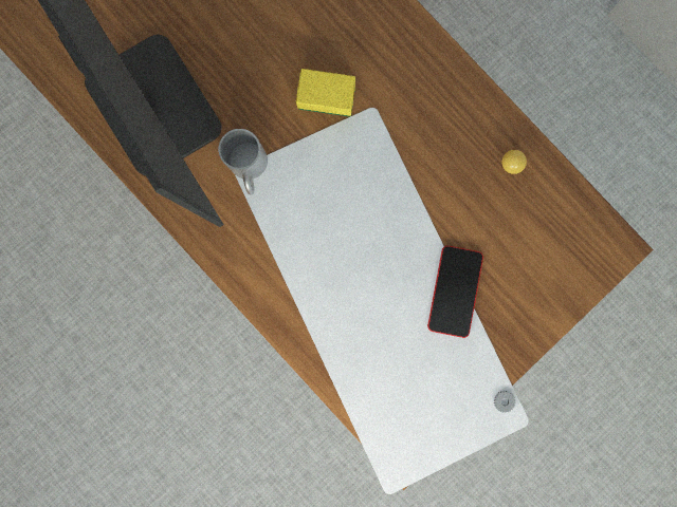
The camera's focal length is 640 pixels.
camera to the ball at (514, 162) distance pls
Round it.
109 cm
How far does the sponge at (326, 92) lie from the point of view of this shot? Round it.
112 cm
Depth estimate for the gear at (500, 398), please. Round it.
109 cm
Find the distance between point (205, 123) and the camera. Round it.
115 cm
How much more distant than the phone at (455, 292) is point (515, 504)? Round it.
75 cm
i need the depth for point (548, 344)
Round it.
111 cm
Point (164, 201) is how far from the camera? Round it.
115 cm
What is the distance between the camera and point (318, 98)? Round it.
112 cm
